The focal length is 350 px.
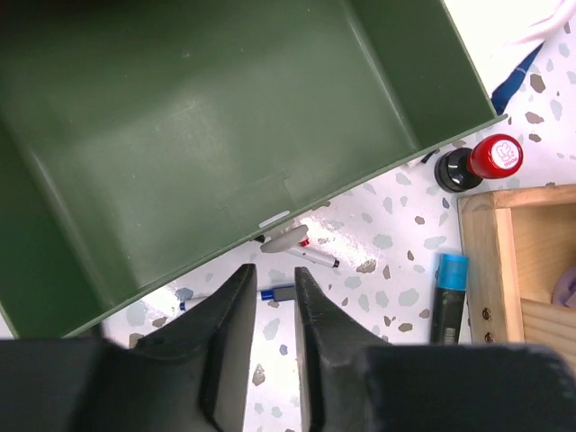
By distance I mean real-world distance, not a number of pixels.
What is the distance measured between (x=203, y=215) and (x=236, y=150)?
0.036m

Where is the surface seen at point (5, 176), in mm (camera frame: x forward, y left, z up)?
(140, 117, 17)

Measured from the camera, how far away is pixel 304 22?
0.182 metres

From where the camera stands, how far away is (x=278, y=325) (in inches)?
12.51

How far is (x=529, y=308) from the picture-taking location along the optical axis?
279mm

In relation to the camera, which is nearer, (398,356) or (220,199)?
(398,356)

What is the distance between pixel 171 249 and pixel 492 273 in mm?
264

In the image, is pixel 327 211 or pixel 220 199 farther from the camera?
pixel 327 211

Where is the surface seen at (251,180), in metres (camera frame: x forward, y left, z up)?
(0.176, 0.021, 0.019)

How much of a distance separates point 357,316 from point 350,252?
0.195 feet

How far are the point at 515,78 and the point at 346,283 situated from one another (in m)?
0.256

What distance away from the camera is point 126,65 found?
0.169 metres

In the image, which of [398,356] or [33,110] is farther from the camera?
[33,110]

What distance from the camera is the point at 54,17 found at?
0.163 metres

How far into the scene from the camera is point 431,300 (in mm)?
334

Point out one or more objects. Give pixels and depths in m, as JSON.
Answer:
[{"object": "open green box", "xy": [225, 135], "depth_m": 0.175}, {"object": "desk", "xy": [396, 243], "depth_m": 0.334}, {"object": "thin pen", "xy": [281, 292], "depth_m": 0.308}]

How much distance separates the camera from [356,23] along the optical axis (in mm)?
183

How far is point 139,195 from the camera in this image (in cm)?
16.8
